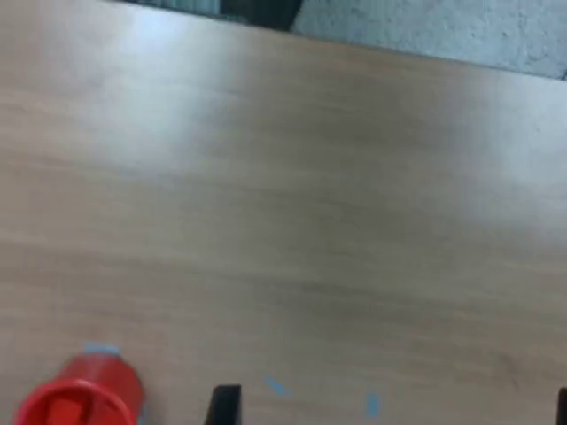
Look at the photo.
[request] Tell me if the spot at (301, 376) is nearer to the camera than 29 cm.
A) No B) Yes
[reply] A
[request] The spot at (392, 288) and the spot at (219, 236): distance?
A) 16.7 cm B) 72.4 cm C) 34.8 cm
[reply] A
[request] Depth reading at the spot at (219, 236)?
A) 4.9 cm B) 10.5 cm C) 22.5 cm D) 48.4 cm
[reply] D
